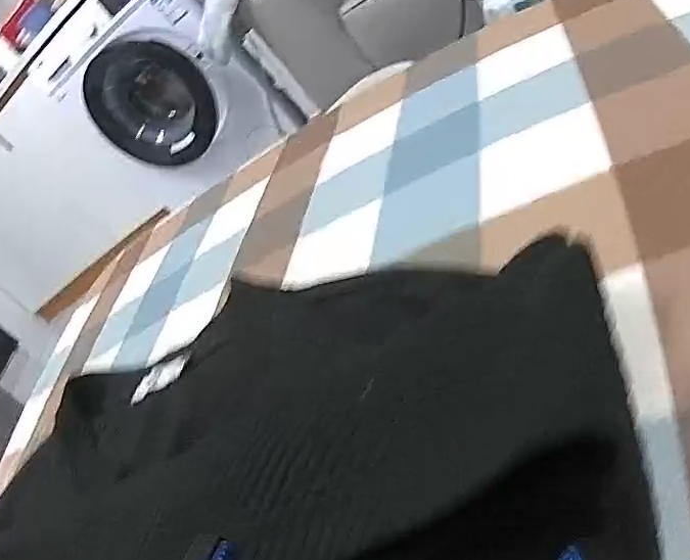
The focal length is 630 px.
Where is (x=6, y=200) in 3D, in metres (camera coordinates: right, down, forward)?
(-1.635, -0.448, 2.717)

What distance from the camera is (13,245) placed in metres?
2.932

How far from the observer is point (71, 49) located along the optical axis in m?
1.981

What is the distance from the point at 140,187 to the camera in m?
2.468

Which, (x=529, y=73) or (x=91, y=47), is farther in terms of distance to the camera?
(x=91, y=47)

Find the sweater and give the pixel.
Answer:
[389, 408]

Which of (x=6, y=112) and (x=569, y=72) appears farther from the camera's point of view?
(x=6, y=112)

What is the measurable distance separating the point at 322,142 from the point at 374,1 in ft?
3.791

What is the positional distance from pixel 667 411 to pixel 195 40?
2.007 metres

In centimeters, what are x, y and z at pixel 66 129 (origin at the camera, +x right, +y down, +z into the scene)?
(-112.8, -65.3, 233.6)

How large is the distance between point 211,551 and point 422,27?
157.1 cm

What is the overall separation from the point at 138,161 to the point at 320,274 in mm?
2033

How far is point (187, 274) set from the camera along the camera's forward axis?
19.91 inches

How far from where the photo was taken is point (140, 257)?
0.655 meters

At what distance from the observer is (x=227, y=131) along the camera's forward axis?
211.9cm

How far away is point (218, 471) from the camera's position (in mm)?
225

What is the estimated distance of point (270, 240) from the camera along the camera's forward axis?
0.437m

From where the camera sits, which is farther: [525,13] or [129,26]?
[129,26]
